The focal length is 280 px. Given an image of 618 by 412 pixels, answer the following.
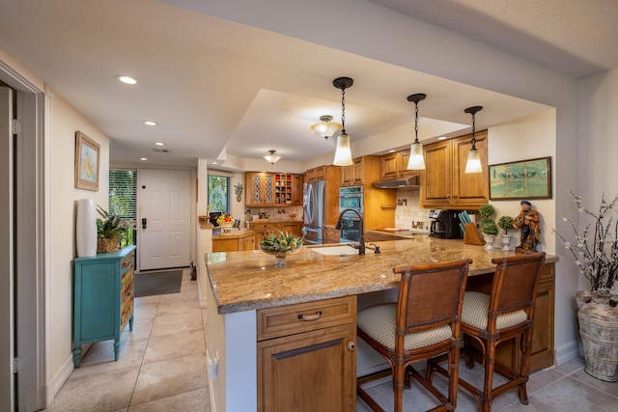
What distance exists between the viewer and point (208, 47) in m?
1.30

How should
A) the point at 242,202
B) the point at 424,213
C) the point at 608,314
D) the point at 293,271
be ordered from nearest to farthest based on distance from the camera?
the point at 293,271
the point at 608,314
the point at 424,213
the point at 242,202

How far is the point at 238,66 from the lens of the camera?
4.83 ft

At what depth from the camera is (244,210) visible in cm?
630

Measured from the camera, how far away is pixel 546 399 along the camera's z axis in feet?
6.06

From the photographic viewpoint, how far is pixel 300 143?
4.50 m

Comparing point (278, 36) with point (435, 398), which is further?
point (435, 398)

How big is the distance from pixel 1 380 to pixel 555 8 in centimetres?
383

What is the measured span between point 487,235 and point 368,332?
170 centimetres

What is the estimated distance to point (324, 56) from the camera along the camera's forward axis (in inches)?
54.2

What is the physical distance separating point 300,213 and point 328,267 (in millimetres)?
4975

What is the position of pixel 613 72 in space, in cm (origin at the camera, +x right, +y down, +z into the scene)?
(236, -103, 213)

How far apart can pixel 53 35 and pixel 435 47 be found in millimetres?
1907

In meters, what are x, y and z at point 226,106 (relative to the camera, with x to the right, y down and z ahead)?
(-0.63, -0.75, 2.09)

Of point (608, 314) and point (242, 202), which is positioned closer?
point (608, 314)

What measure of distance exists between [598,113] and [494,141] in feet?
2.32

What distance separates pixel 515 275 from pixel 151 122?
300cm

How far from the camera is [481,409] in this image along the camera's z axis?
1.67 meters

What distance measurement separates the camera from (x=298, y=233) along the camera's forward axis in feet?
21.1

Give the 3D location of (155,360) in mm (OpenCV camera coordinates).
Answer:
(-1301, 1314, 2340)

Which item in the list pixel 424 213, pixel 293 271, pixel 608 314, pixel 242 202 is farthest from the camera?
pixel 242 202

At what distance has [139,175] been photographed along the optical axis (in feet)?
17.1

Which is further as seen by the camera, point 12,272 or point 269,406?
point 12,272
